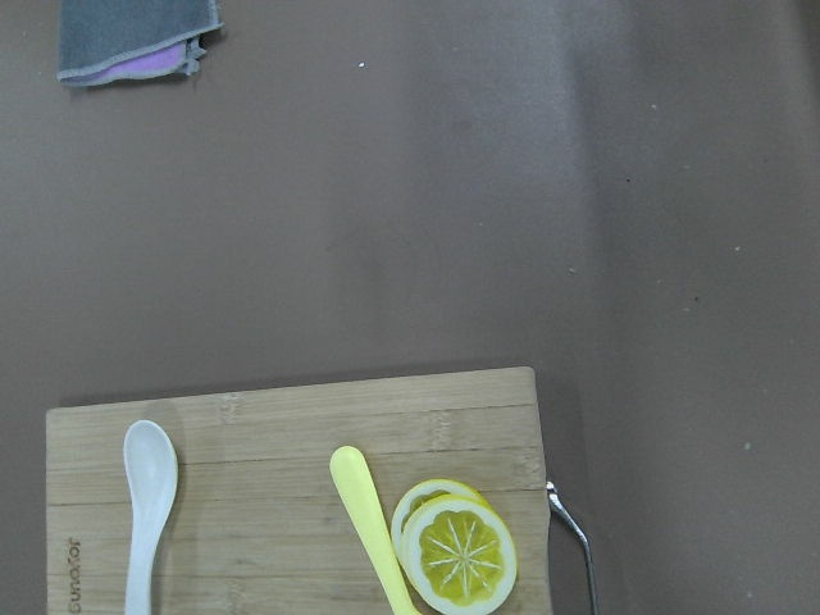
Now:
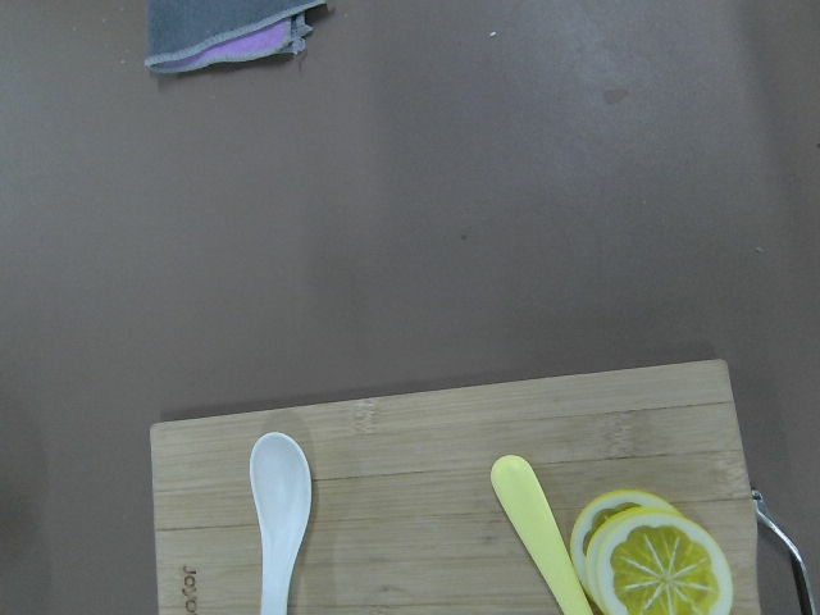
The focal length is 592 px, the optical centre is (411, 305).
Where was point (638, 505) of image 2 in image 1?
[448, 492]
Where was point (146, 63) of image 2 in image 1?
[57, 77]
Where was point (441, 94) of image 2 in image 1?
[314, 117]
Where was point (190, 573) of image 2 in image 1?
[75, 544]
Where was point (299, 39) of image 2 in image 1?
[193, 60]
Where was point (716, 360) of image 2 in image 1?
[524, 367]
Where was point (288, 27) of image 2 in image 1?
[184, 49]
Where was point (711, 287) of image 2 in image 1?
[531, 302]
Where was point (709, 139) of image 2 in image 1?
[537, 169]
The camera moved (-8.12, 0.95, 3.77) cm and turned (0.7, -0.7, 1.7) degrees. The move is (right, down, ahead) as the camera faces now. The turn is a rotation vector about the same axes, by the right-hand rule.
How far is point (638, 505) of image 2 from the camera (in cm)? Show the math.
In image 1: (448, 492)
Lens distortion: small
With the camera's turn undone = (448, 492) rotated by (-0.7, 0.7, -1.7) degrees = (461, 499)
Disparity in x = 461 - 638 = -177 px
Pixels from centre = 461 - 411 = 50 px
Depth = (focal length * move right - pixels from centre * move ahead) / disparity = (592 * (-8.12) - 50 * 3.77) / (-177) = (-4807.04 - 188.5) / (-177) = -4995.54 / (-177) = 28.2 cm
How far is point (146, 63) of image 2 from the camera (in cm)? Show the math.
In image 1: (57, 77)
Lens distortion: small
With the camera's turn undone = (57, 77) rotated by (-0.7, 0.7, -1.7) degrees = (62, 97)
Disparity in x = 62 - 146 = -84 px
Pixels from centre = 62 - 411 = -349 px
Depth = (focal length * move right - pixels from centre * move ahead) / disparity = (592 * (-8.12) - (-349) * 3.77) / (-84) = (-4807.04 - (-1315.73)) / (-84) = -3491.31 / (-84) = 41.6 cm
